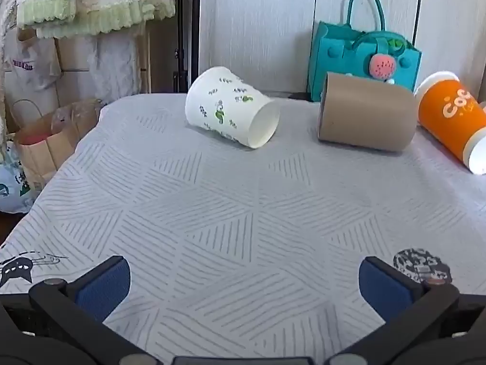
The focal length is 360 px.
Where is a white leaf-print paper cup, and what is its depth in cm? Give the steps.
Location: (221, 103)
Endpoints: (189, 89), (277, 123)
Size in the image = sqrt((277 - 189)**2 + (123 - 89)**2) = 94 px
Actual size ~ 9.7 cm
Distance from the camera = focal length * actual size / size in the image = 360 * 9.7 / 94 = 37.1 cm
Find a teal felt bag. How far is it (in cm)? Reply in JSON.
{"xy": [341, 49], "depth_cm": 83.5}
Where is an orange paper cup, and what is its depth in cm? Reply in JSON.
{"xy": [451, 114], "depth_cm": 37.6}
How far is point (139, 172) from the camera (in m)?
0.311
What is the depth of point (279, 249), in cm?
24.0
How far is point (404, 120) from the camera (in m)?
0.348
